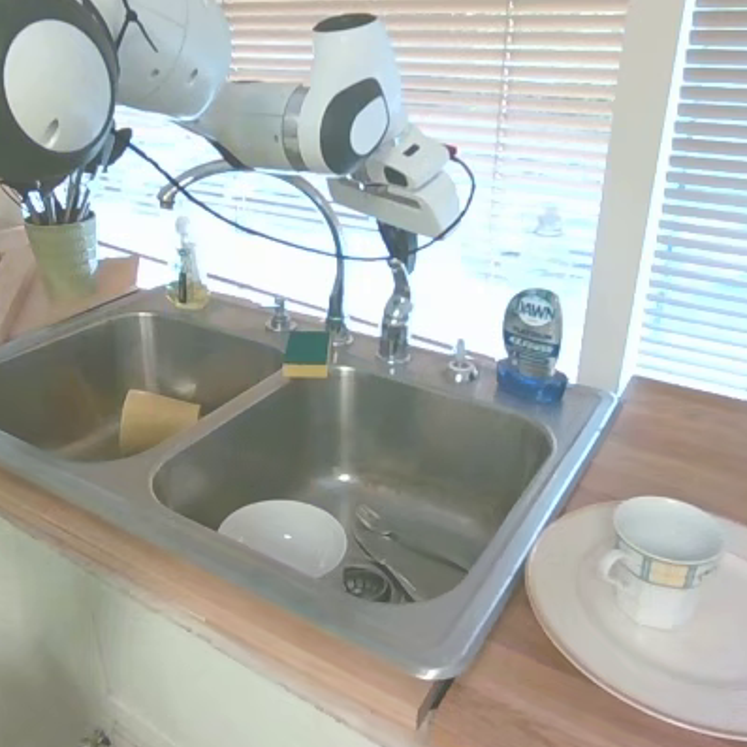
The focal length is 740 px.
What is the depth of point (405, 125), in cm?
82.3
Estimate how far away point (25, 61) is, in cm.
37.8
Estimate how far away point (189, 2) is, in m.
0.526
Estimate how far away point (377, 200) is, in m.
0.901
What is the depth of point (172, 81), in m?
0.539
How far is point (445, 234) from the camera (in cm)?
84.8
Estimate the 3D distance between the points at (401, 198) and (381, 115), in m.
0.130
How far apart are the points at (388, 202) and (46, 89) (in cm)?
55.2
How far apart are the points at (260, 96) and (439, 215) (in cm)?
23.6
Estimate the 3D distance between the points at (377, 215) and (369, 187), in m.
0.058
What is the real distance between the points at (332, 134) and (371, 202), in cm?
20.6
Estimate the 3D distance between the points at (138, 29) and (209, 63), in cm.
7.0
